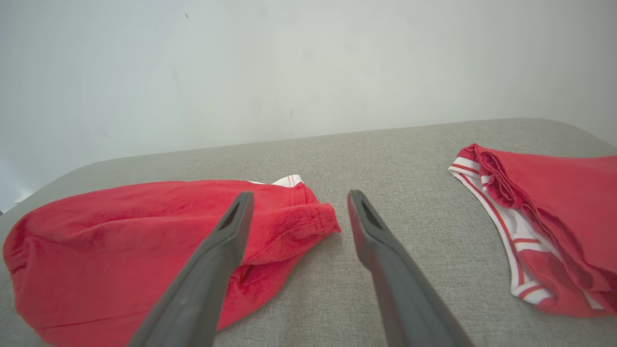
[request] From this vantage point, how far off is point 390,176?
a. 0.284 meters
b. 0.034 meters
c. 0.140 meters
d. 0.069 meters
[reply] a.
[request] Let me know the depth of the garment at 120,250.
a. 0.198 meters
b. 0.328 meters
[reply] a.
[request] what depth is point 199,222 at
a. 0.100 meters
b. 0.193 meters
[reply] b.
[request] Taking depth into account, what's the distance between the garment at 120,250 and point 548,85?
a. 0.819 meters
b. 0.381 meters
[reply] a.
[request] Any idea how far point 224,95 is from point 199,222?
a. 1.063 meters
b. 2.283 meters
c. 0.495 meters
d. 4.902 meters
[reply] c.
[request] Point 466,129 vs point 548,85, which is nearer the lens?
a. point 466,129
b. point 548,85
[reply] a.
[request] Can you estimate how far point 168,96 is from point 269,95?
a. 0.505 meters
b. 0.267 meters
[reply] b.
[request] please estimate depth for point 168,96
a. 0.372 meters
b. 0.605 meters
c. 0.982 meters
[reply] b.
